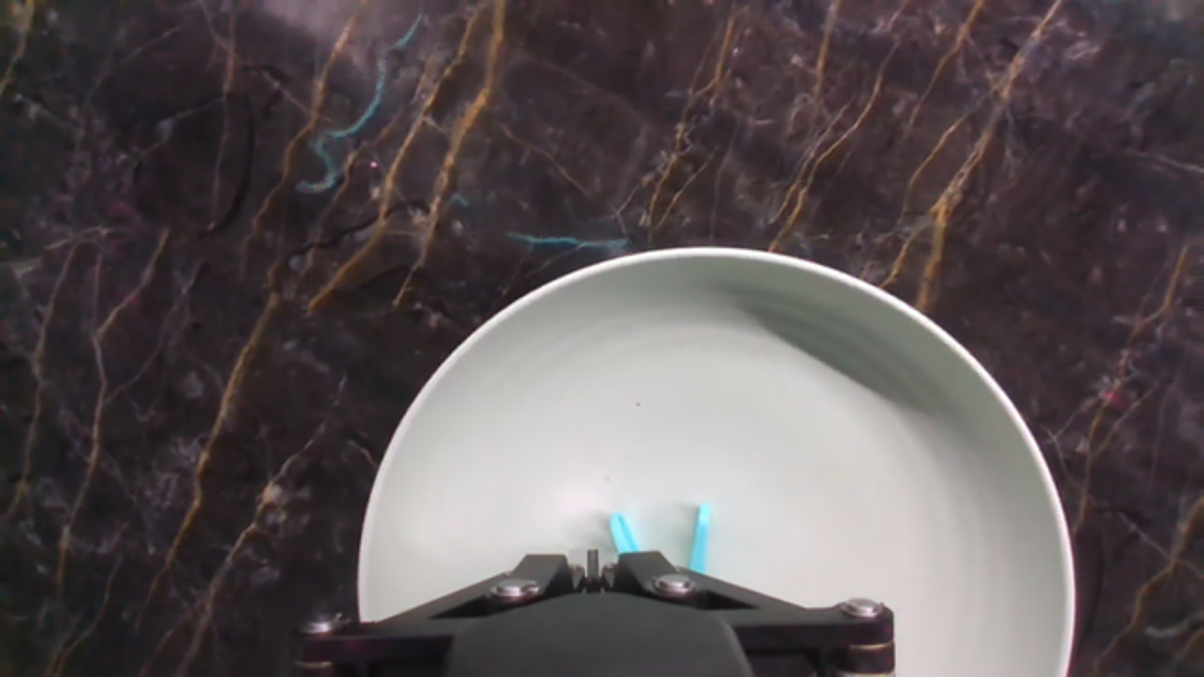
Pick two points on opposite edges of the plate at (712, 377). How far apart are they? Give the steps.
Physical span ~ 17.4 cm
Opposite edges: (404, 419), (1051, 485)
Span in pixels = sqrt((1051 - 404)**2 + (485 - 419)**2) = 650 px
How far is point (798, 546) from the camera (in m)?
0.258
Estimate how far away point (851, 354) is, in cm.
24.5
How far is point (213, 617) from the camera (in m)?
0.280
